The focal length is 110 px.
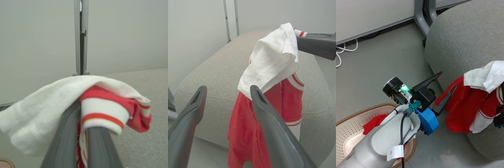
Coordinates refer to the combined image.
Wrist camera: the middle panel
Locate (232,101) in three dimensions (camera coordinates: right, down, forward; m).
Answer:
(-0.057, 0.052, 0.332)

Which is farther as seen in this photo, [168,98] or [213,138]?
[168,98]

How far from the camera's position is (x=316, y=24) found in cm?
107.1

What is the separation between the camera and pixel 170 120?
673mm

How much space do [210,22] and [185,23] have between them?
0.336m

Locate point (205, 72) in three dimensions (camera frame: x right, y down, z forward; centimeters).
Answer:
(-18.8, -4.8, 44.1)

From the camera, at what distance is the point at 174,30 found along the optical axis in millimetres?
623

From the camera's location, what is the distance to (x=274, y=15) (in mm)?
1117

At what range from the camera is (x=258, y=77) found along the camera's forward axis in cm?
15.8

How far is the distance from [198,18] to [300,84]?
0.953 m

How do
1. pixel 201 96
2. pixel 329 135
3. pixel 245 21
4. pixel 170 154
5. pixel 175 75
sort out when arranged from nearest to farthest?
pixel 170 154 → pixel 201 96 → pixel 329 135 → pixel 175 75 → pixel 245 21

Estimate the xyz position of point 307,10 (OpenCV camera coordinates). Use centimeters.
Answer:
(47.5, -64.2, 103.6)

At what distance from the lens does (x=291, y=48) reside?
0.134 m

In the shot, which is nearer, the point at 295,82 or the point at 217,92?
the point at 295,82

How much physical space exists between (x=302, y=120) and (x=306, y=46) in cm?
19.6

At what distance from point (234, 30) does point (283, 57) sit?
1344mm

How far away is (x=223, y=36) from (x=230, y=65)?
0.969 m

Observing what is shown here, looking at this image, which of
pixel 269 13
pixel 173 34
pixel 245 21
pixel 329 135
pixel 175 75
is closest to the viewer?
pixel 329 135

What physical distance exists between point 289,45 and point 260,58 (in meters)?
0.040

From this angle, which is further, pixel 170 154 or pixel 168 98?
pixel 168 98

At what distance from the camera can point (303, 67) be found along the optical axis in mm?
428

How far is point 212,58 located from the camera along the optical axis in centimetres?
58.3

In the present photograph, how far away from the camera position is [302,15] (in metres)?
1.072
